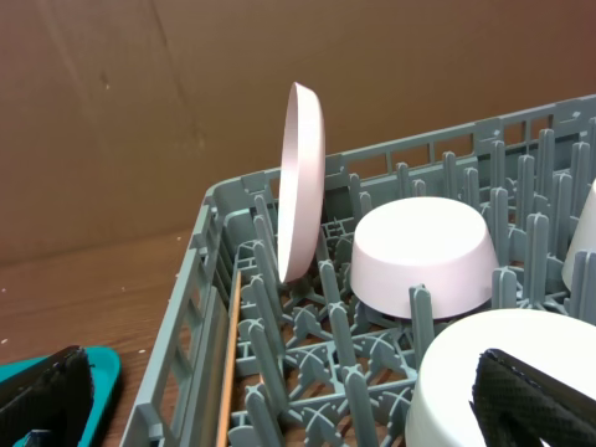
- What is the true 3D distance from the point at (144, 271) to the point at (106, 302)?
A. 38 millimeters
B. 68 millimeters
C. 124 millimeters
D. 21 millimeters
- B
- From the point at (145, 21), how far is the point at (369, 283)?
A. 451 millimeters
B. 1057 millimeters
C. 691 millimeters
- A
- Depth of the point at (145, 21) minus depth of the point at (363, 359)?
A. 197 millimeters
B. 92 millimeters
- A
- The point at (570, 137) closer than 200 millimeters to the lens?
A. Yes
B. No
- B
